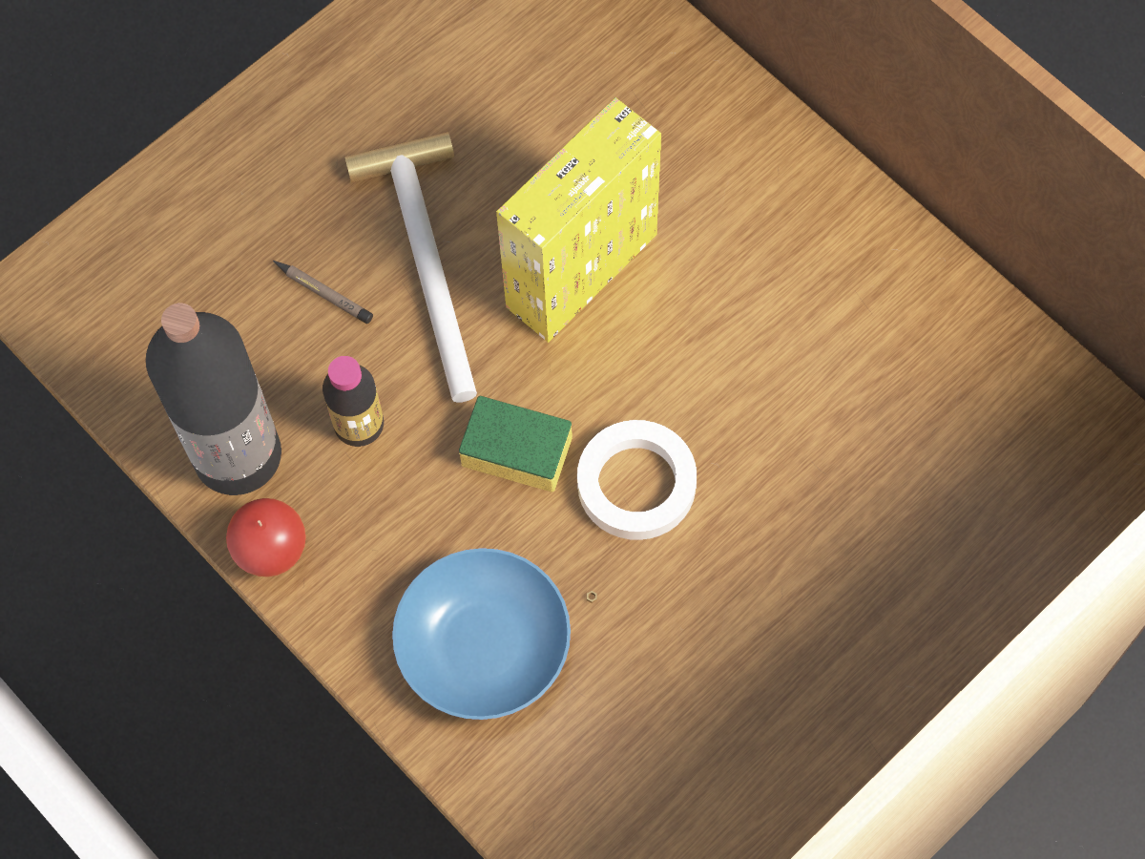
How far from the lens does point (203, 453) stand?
201.1 centimetres

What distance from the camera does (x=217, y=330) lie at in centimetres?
188.3

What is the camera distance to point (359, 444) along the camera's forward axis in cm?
212.1

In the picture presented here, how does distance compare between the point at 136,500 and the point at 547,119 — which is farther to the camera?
the point at 136,500

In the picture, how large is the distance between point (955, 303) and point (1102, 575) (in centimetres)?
61.1

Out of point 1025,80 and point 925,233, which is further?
point 925,233

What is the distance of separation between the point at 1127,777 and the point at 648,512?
1.081 meters

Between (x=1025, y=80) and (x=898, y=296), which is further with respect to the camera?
(x=898, y=296)

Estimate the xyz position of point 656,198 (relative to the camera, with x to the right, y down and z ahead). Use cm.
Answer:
(8.3, -22.9, 213.3)

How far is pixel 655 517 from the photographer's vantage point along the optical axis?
206.8 cm

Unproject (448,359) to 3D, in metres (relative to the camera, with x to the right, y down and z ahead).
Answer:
(-0.122, -0.069, 2.134)

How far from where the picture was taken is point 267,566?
2.029 metres

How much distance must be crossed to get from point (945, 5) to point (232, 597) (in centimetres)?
142.3

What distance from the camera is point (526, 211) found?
1.988m

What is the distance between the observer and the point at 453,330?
2.146 m

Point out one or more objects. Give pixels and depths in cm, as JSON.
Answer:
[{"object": "marker", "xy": [326, 292], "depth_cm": 217.7}, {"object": "sponge", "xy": [515, 443], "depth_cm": 208.1}]

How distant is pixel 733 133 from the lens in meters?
2.254

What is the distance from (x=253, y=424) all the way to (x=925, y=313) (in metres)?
0.683
